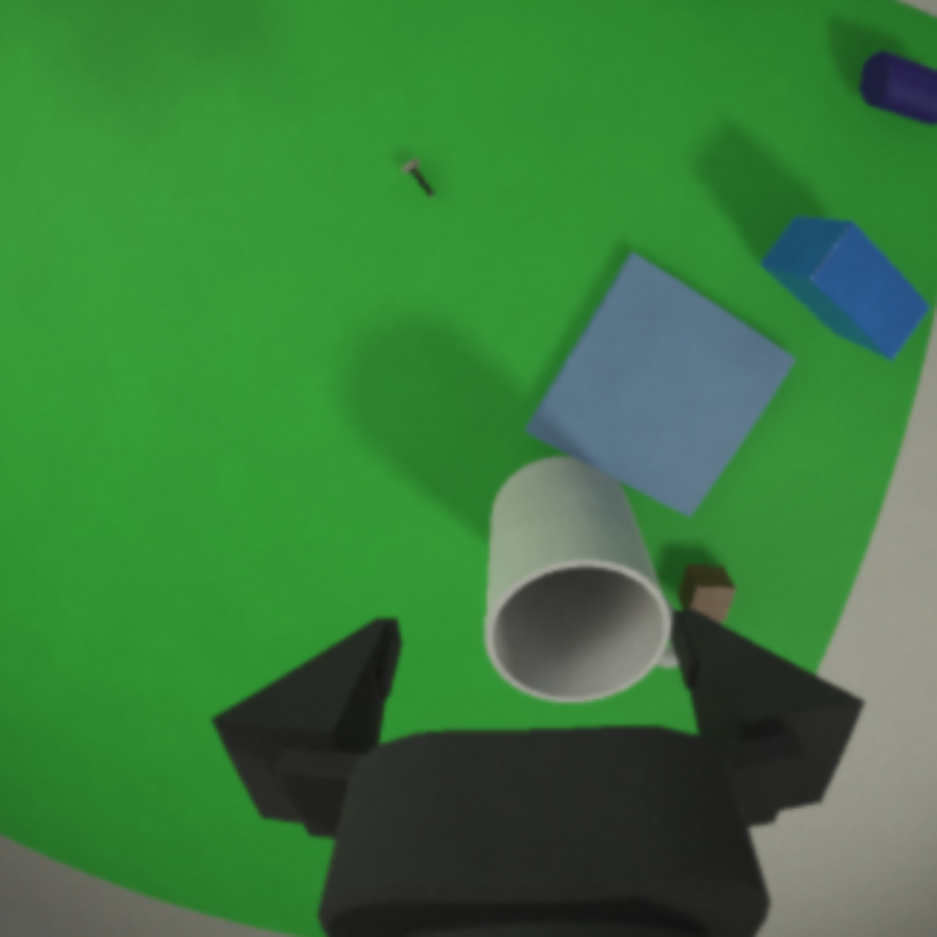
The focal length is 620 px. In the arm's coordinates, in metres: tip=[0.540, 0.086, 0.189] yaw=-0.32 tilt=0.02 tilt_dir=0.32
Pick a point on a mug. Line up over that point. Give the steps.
Mug: at (571, 608)
Where the gripper would land: (522, 390)
Gap right in the image ≈ 0.024 m
Gap up in the image ≈ -0.117 m
Image right, in the arm's axes = (cos(yaw), sin(yaw)) = (cos(-0.32), sin(-0.32)) = (0.949, -0.315)
Image up, in the arm's axes = (-sin(yaw), cos(yaw)) = (0.315, 0.949)
Move = gap right × image right + gap up × image up = 0.024 × (0.949, -0.315) + (-0.117) × (0.315, 0.949) = (-0.014, -0.119) m
Goal = tip + move = (0.540, 0.086) + (-0.014, -0.119) = (0.526, -0.033) m
Distance to move = √((-0.014)² + (-0.119)²) = 0.120 m
Lined up already (within 0.02 m)? 0.120 ≥ 0.02, so no
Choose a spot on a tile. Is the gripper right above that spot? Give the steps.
Tile: at (660, 388)
Where the gripper would land: (522, 390)
Gap right in the image ≈ 0.073 m
Gap up in the image ≈ 0.001 m
Image right, in the arm's axes = (cos(yaw), sin(yaw)) = (cos(-0.32), sin(-0.32)) = (0.949, -0.315)
Image up, in the arm's axes = (-sin(yaw), cos(yaw)) = (0.315, 0.949)
Move = gap right × image right + gap up × image up = 0.073 × (0.949, -0.315) + 0.001 × (0.315, 0.949) = (0.070, -0.022) m
Goal = tip + move = (0.540, 0.086) + (0.070, -0.022) = (0.610, 0.064) m
Distance to move = √(0.070² + (-0.022)²) = 0.073 m
Lined up (within 0.02 m)? 0.073 ≥ 0.02, so no
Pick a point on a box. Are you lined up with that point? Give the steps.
Box: at (846, 282)
Where the gripper would land: (522, 390)
Gap right in the image ≈ 0.149 m
Gap up in the image ≈ 0.066 m
Image right, in the arm's axes = (cos(yaw), sin(yaw)) = (cos(-0.32), sin(-0.32)) = (0.949, -0.315)
Image up, in the arm's axes = (-sin(yaw), cos(yaw)) = (0.315, 0.949)
Move = gap right × image right + gap up × image up = 0.149 × (0.949, -0.315) + 0.066 × (0.315, 0.949) = (0.162, 0.016) m
Goal = tip + move = (0.540, 0.086) + (0.162, 0.016) = (0.702, 0.102) m
Distance to move = √(0.162² + 0.016²) = 0.163 m
Lined up (within 0.02 m)? 0.163 ≥ 0.02, so no
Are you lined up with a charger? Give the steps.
Charger: at (906, 90)
Where the gripper would land: (522, 390)
Gap right in the image ≈ 0.203 m
Gap up in the image ≈ 0.169 m
Image right, in the arm's axes = (cos(yaw), sin(yaw)) = (cos(-0.32), sin(-0.32)) = (0.949, -0.315)
Image up, in the arm's axes = (-sin(yaw), cos(yaw)) = (0.315, 0.949)
Move = gap right × image right + gap up × image up = 0.203 × (0.949, -0.315) + 0.169 × (0.315, 0.949) = (0.246, 0.096) m
Goal = tip + move = (0.540, 0.086) + (0.246, 0.096) = (0.786, 0.182) m
Distance to move = √(0.246² + 0.096²) = 0.264 m
Lined up (within 0.02 m)? 0.264 ≥ 0.02, so no
